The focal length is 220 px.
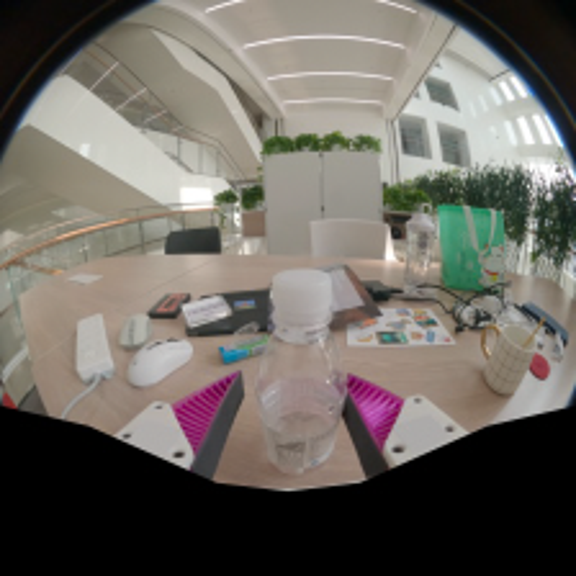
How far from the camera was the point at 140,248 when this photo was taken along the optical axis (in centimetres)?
323.1

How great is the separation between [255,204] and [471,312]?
298.2cm

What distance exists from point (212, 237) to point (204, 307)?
1.132 m

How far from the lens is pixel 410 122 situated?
192.77 inches

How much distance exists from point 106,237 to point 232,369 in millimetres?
3569

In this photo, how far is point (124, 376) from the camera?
25.0cm

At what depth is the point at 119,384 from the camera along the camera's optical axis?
232mm

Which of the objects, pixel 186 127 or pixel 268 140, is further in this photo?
pixel 186 127

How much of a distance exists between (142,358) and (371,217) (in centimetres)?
280.9

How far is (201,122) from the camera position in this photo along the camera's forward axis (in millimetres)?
4069

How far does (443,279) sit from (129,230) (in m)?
4.007

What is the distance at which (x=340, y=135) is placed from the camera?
7.851 feet

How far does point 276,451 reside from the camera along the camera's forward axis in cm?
13.1

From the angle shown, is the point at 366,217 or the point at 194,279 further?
the point at 366,217

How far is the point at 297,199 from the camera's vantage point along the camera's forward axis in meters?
2.692

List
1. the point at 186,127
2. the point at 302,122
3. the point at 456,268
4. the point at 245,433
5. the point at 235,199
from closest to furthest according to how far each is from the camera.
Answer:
the point at 245,433, the point at 456,268, the point at 235,199, the point at 186,127, the point at 302,122

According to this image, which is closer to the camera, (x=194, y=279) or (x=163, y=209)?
(x=194, y=279)

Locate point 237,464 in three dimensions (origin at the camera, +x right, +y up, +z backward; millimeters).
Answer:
(-48, -165, -155)

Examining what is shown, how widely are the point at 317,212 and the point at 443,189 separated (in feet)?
8.616

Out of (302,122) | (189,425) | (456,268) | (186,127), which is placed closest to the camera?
(189,425)

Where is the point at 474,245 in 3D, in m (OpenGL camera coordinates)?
(0.526, 0.117, -0.463)

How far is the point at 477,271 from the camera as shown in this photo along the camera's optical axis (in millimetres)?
477

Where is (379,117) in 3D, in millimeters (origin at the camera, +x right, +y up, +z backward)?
(3006, 5676, -5389)
